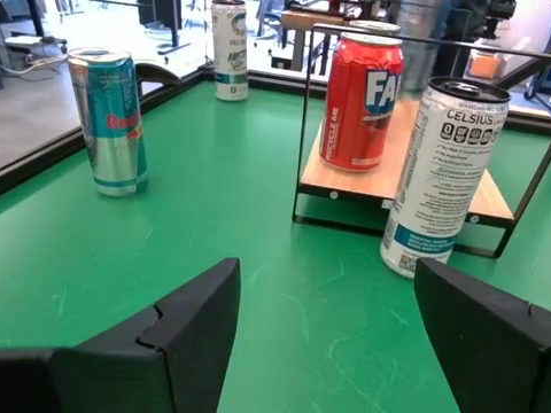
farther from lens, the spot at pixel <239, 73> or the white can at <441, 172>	spot at pixel <239, 73>
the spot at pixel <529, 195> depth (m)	0.316
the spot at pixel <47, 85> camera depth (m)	2.962
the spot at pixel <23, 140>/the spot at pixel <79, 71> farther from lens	spot at pixel <23, 140>
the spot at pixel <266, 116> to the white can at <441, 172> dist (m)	0.405
